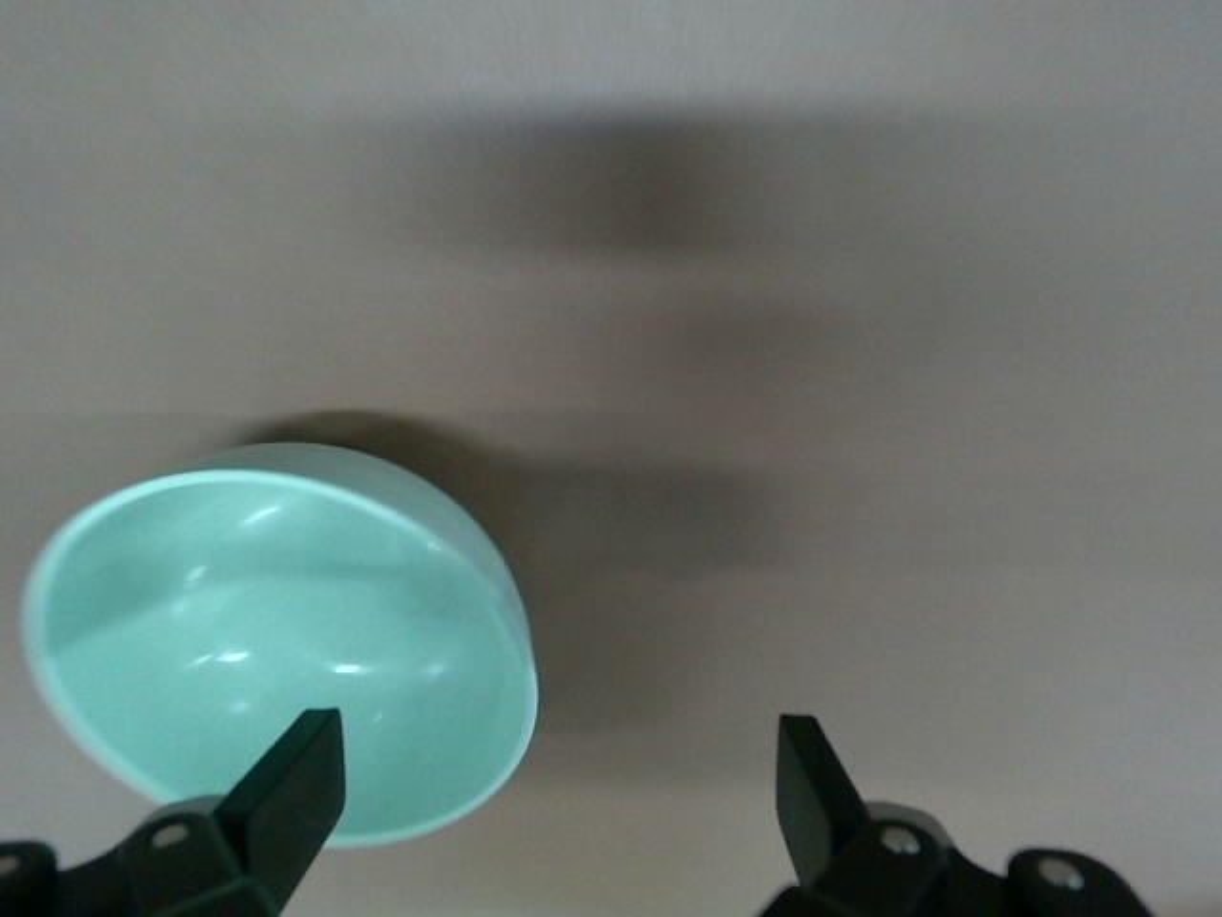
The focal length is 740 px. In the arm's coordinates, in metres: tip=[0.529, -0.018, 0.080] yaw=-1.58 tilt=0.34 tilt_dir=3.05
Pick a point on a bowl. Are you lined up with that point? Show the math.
Bowl: pixel (260, 583)
Spot straight below the gripper: (586, 529)
Error right in the image: about -0.106 m
Error up in the image: about -0.014 m
Image right, in the arm's axes = (cos(yaw), sin(yaw)) = (cos(-1.58), sin(-1.58)) = (-0.009, -1.000)
Image up, in the arm's axes = (-sin(yaw), cos(yaw)) = (1.000, -0.009)
Move = error right * image right + error up * image up = -0.106 * (-0.009, -1.000) + (-0.014) * (1.000, -0.009) = (-0.013, 0.106) m
Goal = tip + move = (0.529, -0.018) + (-0.013, 0.106) = (0.516, 0.088) m
Distance to move = sqrt((-0.013)^2 + 0.106^2) = 0.107 m
Lined up (within 0.02 m)? 0.107 >= 0.02, so no
